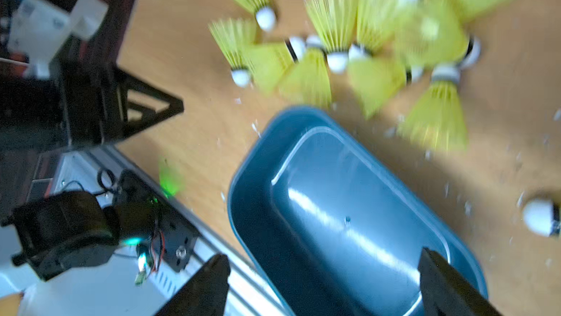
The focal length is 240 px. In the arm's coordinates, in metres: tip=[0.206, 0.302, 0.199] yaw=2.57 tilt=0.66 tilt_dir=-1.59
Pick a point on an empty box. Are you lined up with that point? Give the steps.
Empty box: at (342, 195)
Spot straight below the gripper: (380, 193)
Gap right in the picture ≈ -0.044 m
Gap up in the picture ≈ -0.004 m
Picture right, in the arm's axes = (cos(yaw), sin(yaw)) = (cos(2.57), sin(2.57)) = (-0.841, 0.541)
Picture up, in the arm's axes = (-sin(yaw), cos(yaw)) = (-0.541, -0.841)
Move = gap right * picture right + gap up * picture up = -0.044 * (-0.841, 0.541) + (-0.004) * (-0.541, -0.841) = (0.039, -0.020) m
Goal = tip + move = (0.206, 0.302) + (0.039, -0.020) = (0.245, 0.282) m
Length of the move = sqrt(0.039^2 + (-0.020)^2) = 0.044 m
Lined up (within 0.02 m)? 0.044 >= 0.02, so no
